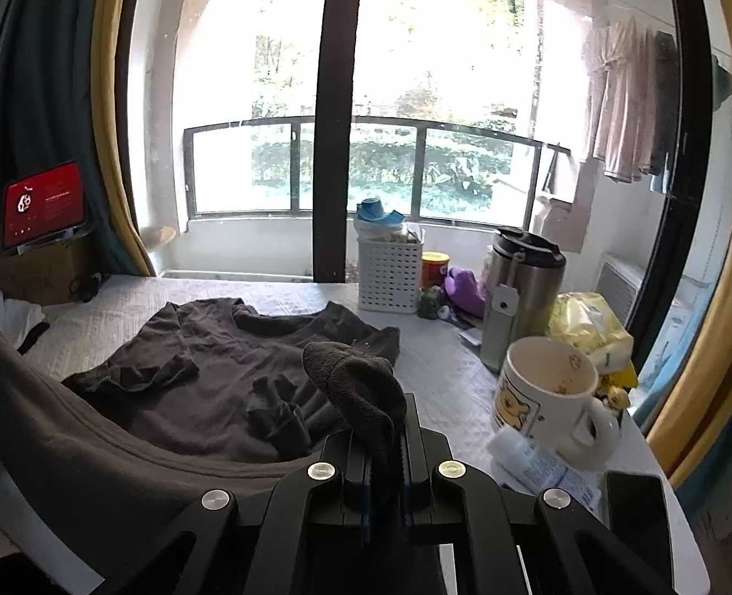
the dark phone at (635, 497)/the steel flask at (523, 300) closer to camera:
the dark phone
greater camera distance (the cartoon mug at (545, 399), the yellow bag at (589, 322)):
the yellow bag
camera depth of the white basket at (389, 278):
49.8 centimetres
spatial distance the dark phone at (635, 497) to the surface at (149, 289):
80.9 centimetres
